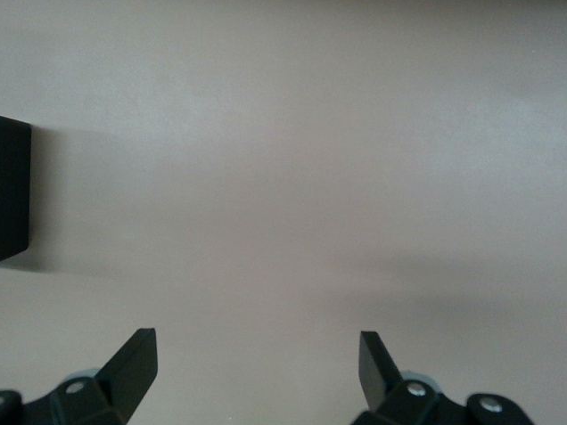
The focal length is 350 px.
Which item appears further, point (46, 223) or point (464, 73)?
point (46, 223)

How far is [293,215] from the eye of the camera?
0.588 m

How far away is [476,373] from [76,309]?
0.731 m

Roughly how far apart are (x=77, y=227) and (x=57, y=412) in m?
0.584

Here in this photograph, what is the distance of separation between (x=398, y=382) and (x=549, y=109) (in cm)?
63.2

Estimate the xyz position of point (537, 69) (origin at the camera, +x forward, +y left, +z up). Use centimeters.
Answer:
(54.8, -40.7, 22.9)

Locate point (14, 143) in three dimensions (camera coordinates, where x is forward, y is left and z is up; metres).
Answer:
(0.546, 0.428, 0.109)

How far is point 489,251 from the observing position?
1.916ft

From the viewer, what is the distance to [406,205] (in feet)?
1.903

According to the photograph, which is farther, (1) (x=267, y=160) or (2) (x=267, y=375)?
(2) (x=267, y=375)

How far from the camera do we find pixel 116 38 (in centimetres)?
56.4

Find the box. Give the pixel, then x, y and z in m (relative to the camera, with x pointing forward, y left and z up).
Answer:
[12, 191], at (0.551, 0.436, 0.034)

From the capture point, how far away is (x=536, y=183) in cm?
56.8

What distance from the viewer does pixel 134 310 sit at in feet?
2.028

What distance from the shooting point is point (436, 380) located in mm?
614

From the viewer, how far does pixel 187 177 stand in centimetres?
58.7

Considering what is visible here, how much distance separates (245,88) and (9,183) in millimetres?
406
